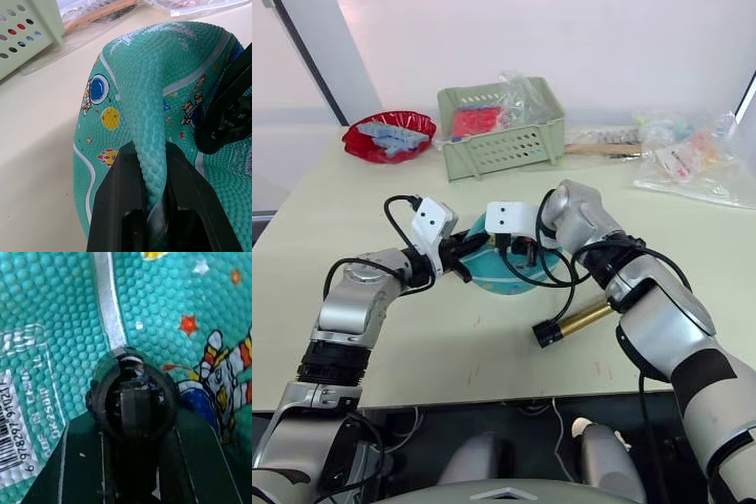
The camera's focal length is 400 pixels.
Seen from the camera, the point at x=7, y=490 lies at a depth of 9 cm.
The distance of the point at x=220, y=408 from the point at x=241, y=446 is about 1 cm.
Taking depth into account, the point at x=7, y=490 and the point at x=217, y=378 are 5 cm apart.
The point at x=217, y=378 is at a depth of 9 cm.
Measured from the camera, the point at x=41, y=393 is 9 cm away.
